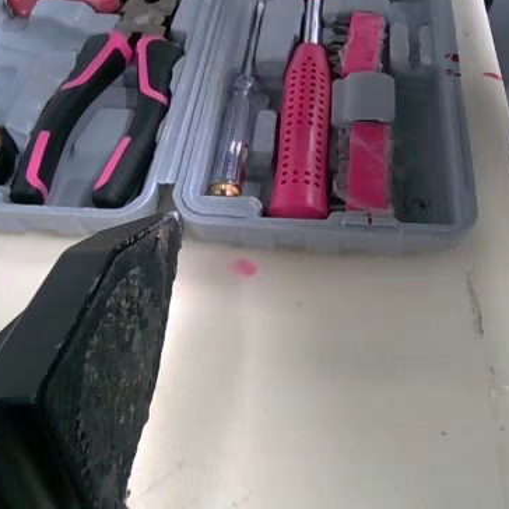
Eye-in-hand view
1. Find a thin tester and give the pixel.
<238, 125>
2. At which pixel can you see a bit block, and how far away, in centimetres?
<358, 104>, 24.5 centimetres
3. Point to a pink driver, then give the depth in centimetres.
<301, 119>, 23.6 centimetres
